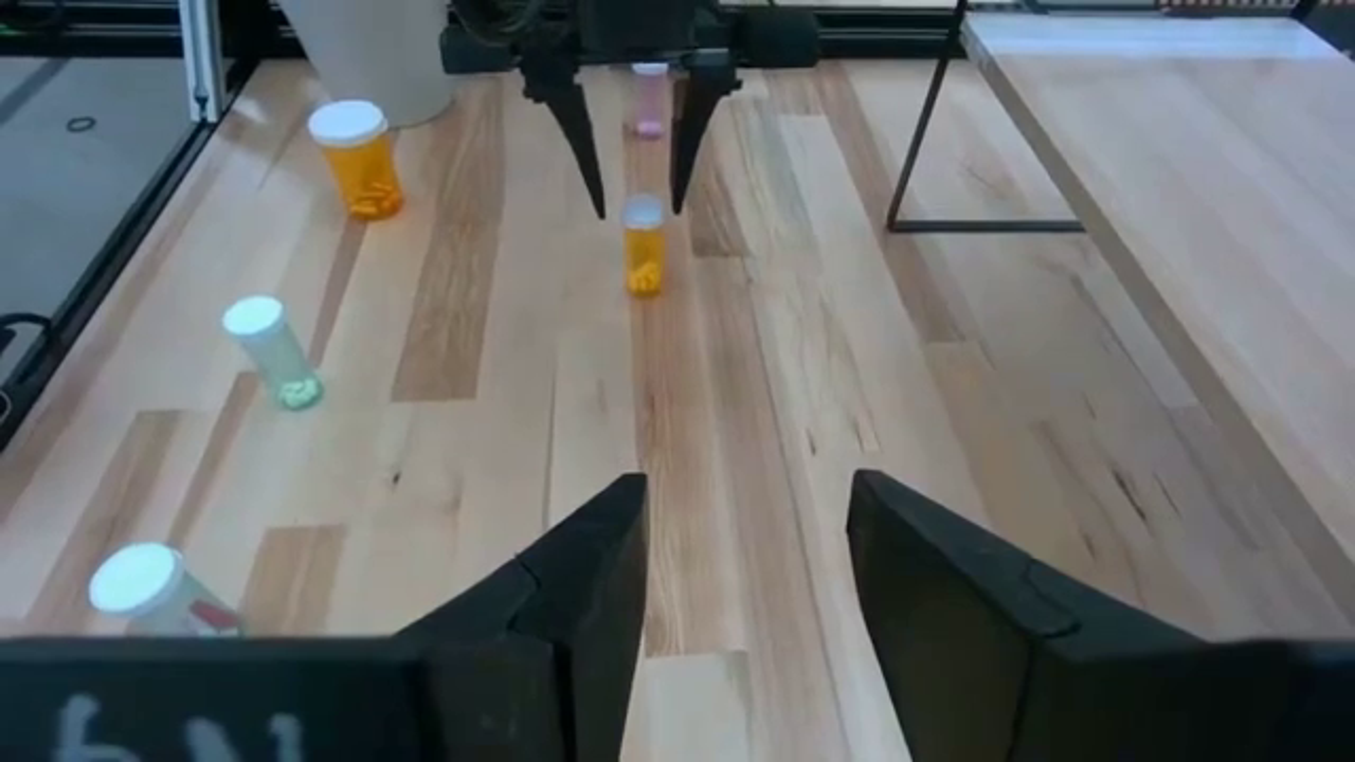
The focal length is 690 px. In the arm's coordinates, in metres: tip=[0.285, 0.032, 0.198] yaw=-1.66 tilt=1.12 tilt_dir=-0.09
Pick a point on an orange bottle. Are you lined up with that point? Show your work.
Orange bottle: at (350, 130)
Spot straight below the gripper: below the image
Error right in the image ≈ -0.222 m
Error up in the image ≈ 0.349 m
Image right, in the arm's axes = (cos(yaw), sin(yaw)) = (cos(-1.66), sin(-1.66)) = (-0.089, -0.996)
Image up, in the arm's axes = (-sin(yaw), cos(yaw)) = (0.996, -0.089)
Move = error right * image right + error up * image up = -0.222 * (-0.089, -0.996) + 0.349 * (0.996, -0.089) = (0.367, 0.190) m
New position = tip + move = (0.285, 0.032) + (0.367, 0.190) = (0.652, 0.222) m
Distance to move = sqrt(0.367^2 + 0.190^2) = 0.413 m
Lined up (within 0.02 m)? 0.413 >= 0.02, so no
